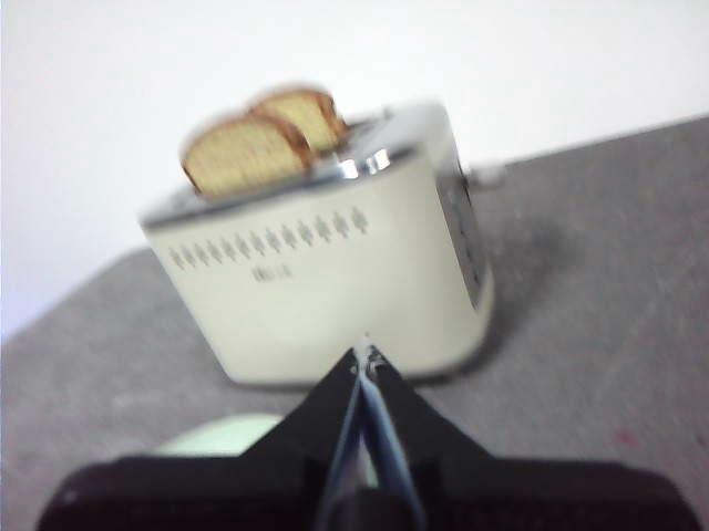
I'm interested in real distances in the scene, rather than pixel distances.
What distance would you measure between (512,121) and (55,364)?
0.726 metres

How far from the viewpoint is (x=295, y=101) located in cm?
40.7

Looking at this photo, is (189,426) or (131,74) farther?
(131,74)

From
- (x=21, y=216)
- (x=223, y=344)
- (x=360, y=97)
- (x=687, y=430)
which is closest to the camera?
(x=687, y=430)

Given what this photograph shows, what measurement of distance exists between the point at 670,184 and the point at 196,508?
0.602 metres

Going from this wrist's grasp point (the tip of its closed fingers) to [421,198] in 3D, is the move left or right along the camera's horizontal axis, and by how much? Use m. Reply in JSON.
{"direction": "right", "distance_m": 0.038}

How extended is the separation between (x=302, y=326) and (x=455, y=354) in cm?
11.6

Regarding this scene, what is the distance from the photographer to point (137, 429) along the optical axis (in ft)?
1.570

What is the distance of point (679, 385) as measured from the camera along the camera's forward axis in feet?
1.015

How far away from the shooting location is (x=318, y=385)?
107 mm

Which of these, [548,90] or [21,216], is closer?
[548,90]

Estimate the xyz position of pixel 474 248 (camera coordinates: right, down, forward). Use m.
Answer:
(0.087, -0.012, 0.389)

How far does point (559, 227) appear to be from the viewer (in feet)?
1.762

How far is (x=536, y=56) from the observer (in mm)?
679

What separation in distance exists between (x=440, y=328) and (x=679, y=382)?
0.494 feet

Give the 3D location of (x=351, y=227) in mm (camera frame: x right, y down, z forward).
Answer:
(-8, -24, 323)

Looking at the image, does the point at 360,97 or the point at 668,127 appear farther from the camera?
the point at 360,97

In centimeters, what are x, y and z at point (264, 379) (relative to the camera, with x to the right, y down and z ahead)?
(-8.6, 10.1, 43.4)

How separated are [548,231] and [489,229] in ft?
0.244

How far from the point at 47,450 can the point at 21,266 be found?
81.6 cm

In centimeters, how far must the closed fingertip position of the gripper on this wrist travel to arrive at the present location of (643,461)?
22.4

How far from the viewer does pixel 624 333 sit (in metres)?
0.365

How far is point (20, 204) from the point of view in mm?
1050

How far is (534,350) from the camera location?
0.383m

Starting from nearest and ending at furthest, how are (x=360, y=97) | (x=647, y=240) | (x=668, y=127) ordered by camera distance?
(x=647, y=240)
(x=668, y=127)
(x=360, y=97)

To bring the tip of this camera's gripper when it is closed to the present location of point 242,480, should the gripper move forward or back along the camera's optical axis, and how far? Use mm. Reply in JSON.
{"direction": "back", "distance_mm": 79}

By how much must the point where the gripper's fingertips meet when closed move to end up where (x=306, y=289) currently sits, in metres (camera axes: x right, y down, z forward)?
(-0.041, -0.008, 0.226)
